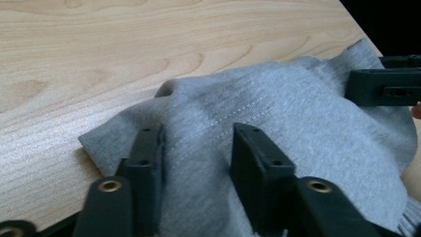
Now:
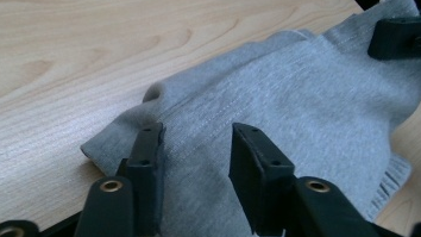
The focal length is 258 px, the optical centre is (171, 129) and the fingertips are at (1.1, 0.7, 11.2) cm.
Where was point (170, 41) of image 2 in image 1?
[181, 64]
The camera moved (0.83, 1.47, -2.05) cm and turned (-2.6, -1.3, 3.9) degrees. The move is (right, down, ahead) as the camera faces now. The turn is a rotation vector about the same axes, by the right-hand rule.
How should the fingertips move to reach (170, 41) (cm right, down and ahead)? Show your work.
Match in image 1: (181, 64)
Lens distortion: small
Corrected for the turn = (181, 64) rotated by (2.6, 1.3, -3.9) degrees = (182, 51)
Disparity in x = 182 − 170 = 12 px
Pixels from centre = 182 − 171 = 11 px
Depth = (focal length × move right − pixels from centre × move ahead) / disparity = (258 × 0.83 − 11 × (-2.05)) / 12 = (214.14 − (-22.55)) / 12 = 236.69 / 12 = 19.7 cm
Right of the camera = (x − centre x) × depth / focal length = (170 − 171) × 19.7 / 258 = -0.1 cm
Down from the camera = (y − centre y) × depth / focal length = (41 − 129) × 19.7 / 258 = -6.7 cm
Offset = (right, down, depth) − fingertips = (-0.1, -6.7, 19.7) − (1.1, 0.7, 11.2) = (-1.2, -7.4, 8.5) cm
Would the fingertips close on that exact spot? no
